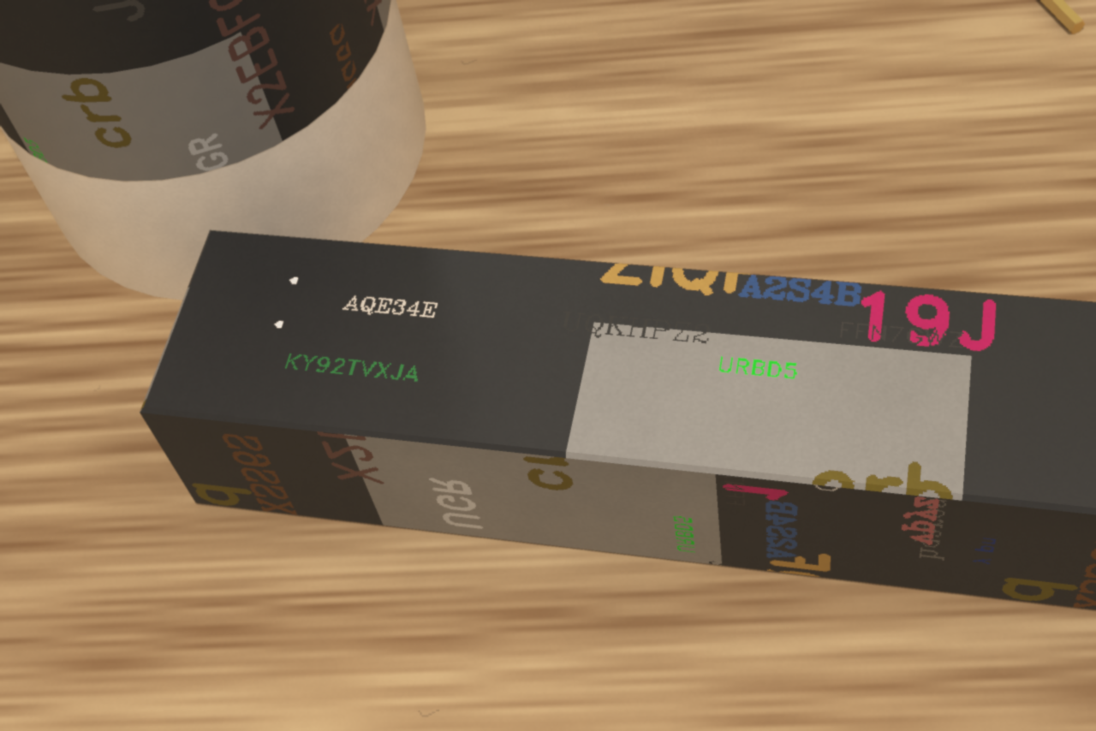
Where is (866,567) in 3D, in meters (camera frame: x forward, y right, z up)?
(0.289, 0.057, -0.036)

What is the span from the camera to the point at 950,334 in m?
0.280

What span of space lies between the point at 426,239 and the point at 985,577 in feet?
0.458

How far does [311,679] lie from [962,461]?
0.404ft

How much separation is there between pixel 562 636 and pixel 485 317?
0.196ft

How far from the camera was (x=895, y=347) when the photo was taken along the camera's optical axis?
280 mm

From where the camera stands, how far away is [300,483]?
0.997 ft

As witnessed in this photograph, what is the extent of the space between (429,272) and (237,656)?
0.080 m

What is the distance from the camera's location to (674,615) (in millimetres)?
295

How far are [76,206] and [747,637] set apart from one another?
6.35 inches

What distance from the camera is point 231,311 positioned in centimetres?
30.2

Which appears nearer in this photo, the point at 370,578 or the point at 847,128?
the point at 370,578

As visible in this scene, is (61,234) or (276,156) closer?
(276,156)

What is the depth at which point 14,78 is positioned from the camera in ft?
0.982

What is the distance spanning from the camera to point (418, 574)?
1.005 ft

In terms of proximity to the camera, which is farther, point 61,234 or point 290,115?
point 61,234

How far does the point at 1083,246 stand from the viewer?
33.0cm

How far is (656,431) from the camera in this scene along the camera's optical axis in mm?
276

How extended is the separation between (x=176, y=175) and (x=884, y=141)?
15.0 cm

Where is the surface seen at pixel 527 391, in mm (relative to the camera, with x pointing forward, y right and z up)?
(284, -4, -5)

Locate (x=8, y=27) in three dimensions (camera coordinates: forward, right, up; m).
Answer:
(0.286, -0.095, 0.060)
